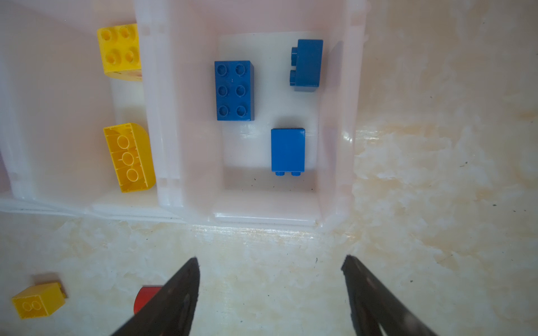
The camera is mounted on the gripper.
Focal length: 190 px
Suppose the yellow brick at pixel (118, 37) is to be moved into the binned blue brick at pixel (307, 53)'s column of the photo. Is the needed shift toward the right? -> yes
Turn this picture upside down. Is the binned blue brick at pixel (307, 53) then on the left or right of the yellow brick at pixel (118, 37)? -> left
